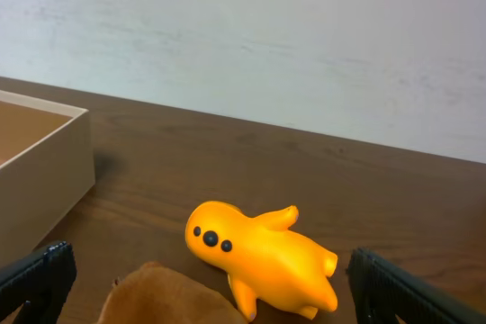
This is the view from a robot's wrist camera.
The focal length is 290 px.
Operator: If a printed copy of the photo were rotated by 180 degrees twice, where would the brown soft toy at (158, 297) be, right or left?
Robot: Left.
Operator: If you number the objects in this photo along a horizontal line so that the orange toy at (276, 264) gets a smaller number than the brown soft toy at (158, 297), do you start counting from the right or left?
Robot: Right.
